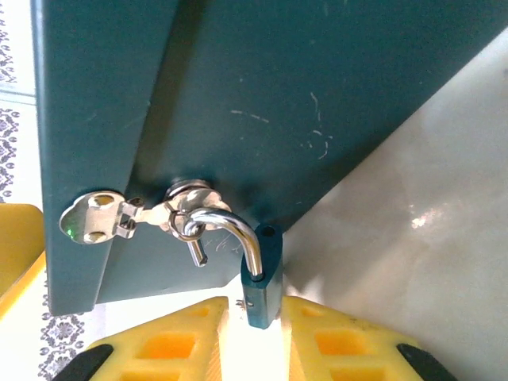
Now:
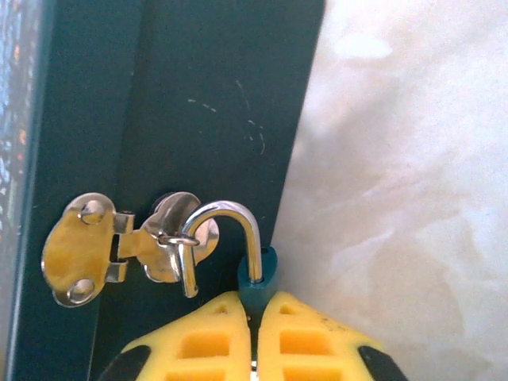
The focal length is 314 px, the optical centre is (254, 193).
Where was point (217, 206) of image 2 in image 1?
moved
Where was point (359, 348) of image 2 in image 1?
on the gripper
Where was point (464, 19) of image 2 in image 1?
out of view
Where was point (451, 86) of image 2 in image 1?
out of view
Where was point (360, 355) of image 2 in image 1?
on the gripper
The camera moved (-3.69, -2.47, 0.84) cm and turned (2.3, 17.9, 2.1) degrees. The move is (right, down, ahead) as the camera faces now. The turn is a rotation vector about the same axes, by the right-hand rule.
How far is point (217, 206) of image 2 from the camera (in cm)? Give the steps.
In image 1: it moved, so can't triangulate
Depth ≈ 7.5 cm
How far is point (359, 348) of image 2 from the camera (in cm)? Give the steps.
In image 1: it moves with the camera, so can't triangulate
Depth ≈ 6.2 cm
